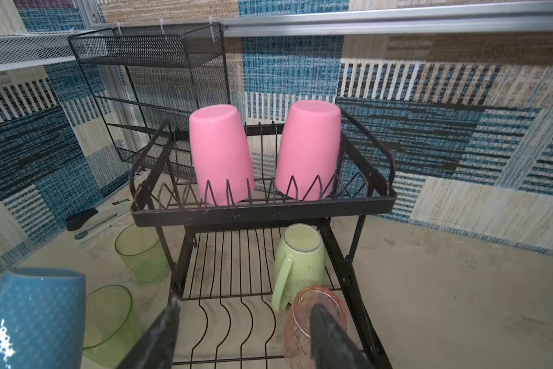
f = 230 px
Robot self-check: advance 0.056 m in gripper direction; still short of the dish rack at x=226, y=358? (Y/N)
Y.
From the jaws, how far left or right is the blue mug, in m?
0.153 m left.
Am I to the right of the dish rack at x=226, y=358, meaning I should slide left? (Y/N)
Y.
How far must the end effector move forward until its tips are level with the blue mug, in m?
0.030 m.
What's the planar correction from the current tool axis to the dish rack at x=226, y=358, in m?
0.028 m left, 0.269 m down.
